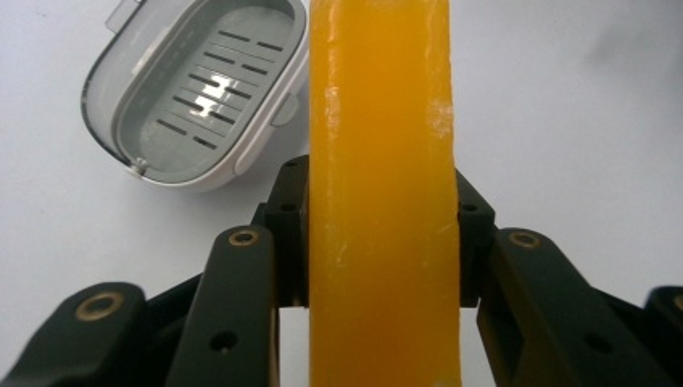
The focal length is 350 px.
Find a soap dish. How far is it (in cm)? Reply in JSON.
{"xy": [197, 92], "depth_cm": 20.1}
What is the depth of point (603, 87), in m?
0.232
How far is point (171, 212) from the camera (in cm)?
21.6
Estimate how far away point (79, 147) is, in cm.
22.6
